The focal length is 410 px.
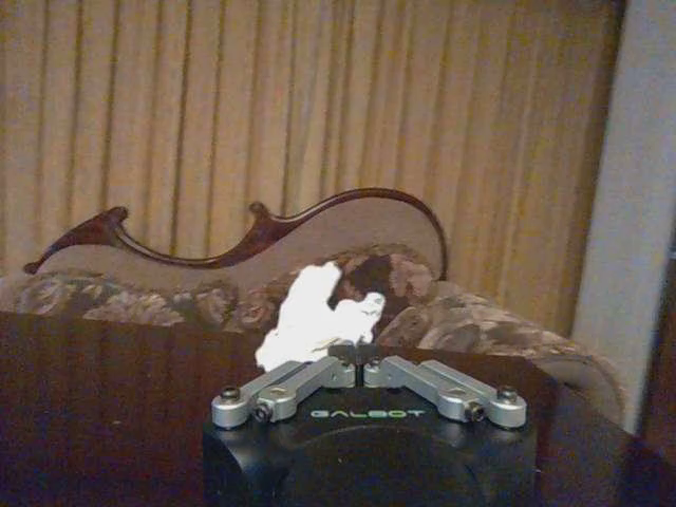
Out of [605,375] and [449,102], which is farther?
[449,102]

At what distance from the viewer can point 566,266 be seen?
2.343 m

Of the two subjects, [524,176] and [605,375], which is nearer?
[605,375]

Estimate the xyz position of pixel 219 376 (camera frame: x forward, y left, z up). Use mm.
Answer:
(409, 114, -120)

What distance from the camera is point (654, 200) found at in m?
1.567

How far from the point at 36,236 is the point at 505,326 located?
90.75 inches

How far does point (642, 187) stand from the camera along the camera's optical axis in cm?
162.9

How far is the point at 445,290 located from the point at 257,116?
1.323 m

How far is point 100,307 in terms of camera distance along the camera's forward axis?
1.394 m

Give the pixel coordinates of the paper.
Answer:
(313,314)

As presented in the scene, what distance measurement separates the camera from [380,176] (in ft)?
7.307

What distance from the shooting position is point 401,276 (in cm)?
145.1

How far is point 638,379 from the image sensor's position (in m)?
1.556

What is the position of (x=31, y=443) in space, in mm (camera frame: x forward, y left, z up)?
(276, 204, -126)

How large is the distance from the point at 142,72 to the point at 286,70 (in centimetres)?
72.8

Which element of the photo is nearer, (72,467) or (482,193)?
(72,467)

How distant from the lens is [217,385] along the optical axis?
0.389m

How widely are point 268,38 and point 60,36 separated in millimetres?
1022
